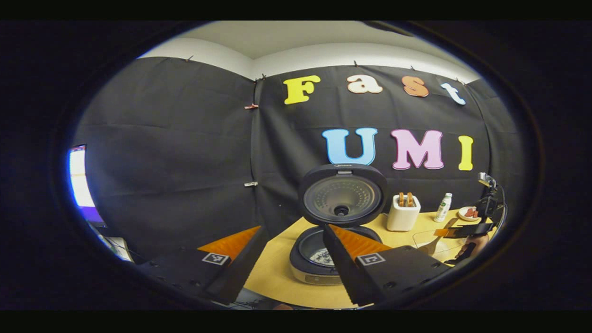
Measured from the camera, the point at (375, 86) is 29.8 in away.
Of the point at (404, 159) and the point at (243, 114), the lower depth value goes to the point at (404, 159).
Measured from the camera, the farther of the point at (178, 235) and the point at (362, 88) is the point at (362, 88).
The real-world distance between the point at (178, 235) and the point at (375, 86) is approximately 62.3 in.
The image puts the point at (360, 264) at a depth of 2.5 in.
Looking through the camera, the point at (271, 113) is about 41.8 in away.
